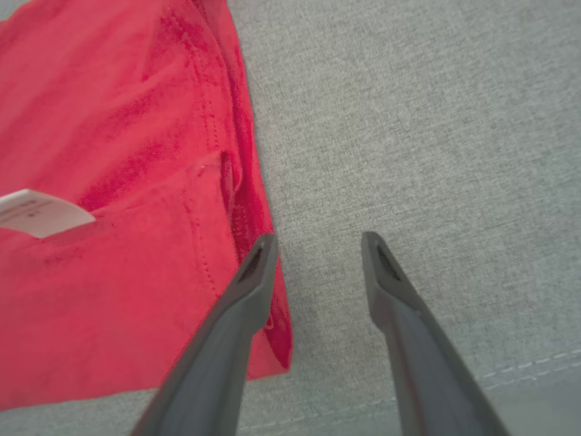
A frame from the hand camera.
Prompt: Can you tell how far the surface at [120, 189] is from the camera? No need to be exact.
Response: 0.14 metres

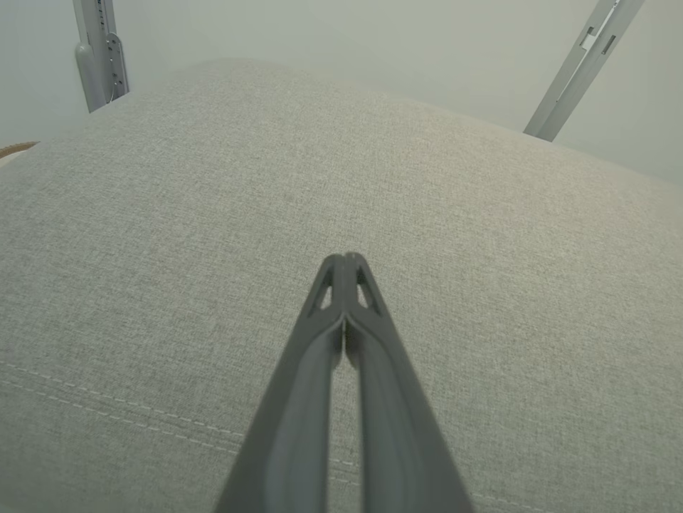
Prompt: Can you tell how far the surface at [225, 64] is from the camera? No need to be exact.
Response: 0.45 metres

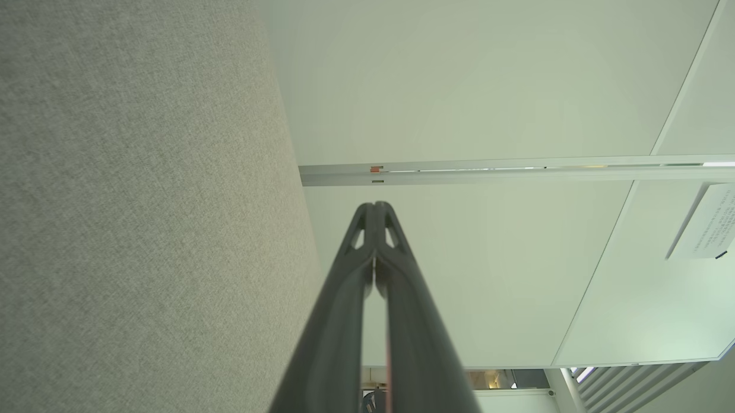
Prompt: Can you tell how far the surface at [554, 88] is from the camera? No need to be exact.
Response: 0.65 metres

